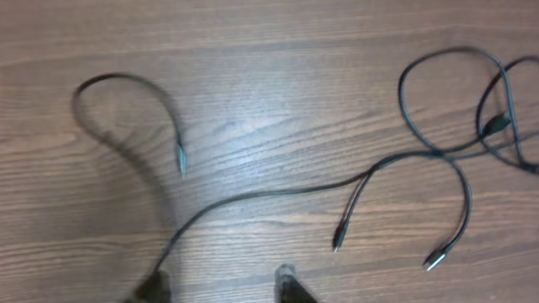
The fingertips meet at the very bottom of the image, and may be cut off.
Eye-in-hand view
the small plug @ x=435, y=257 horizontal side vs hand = right
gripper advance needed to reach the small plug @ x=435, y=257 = 26.6 cm
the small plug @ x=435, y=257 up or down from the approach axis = down
